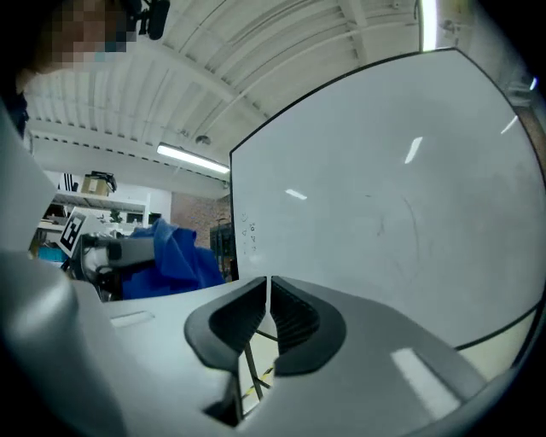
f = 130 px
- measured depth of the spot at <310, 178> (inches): 13.4
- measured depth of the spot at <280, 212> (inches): 15.0
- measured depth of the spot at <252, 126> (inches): 63.6
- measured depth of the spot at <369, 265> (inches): 9.1
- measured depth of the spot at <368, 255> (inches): 9.3
